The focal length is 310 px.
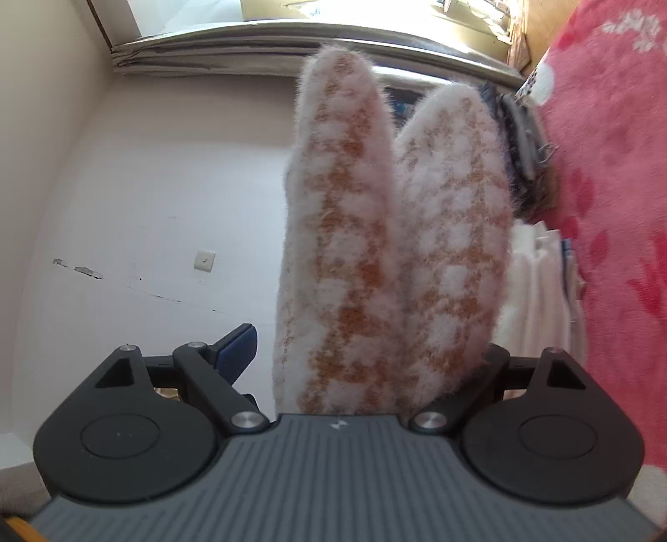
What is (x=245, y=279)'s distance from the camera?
1387mm

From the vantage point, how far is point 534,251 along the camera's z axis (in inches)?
13.98

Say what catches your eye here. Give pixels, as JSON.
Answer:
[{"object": "pink bed", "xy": [605, 175]}]

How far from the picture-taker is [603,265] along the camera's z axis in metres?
0.340

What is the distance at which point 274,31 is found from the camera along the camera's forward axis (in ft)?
4.123

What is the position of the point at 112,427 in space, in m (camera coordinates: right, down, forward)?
(-0.049, 0.035, 0.046)

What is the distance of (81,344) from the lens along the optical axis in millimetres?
1176

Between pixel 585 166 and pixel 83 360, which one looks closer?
pixel 585 166

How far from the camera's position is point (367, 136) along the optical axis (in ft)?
0.252

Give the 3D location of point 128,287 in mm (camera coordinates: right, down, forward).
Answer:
(-1076, 129, 1304)

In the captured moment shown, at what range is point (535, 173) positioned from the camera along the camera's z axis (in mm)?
455

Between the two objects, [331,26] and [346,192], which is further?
[331,26]

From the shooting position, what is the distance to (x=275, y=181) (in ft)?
5.030

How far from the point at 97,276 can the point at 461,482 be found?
1.821 meters

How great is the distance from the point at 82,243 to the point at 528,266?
197.6 cm

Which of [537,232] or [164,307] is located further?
[164,307]

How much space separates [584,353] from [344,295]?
0.437 m

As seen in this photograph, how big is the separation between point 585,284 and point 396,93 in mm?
1395
